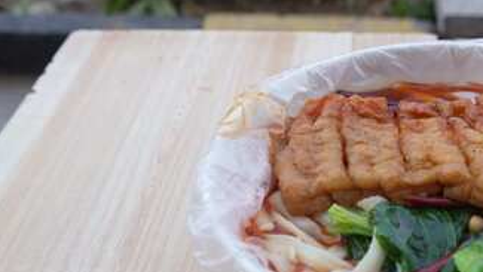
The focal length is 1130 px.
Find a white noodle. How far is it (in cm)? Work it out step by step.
Position in the image: (309, 253)
Opposite edges: (266, 235), (348, 268)
Apparent size = sqrt((348 - 266)^2 + (268 - 235)^2) = 88 px
Real size: about 3.3 cm
Distance = focal length * real size / apparent size = 1130 * 3.3 / 88 = 42.4 cm
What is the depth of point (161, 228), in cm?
50.0
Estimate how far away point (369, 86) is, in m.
0.49
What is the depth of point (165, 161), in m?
0.54
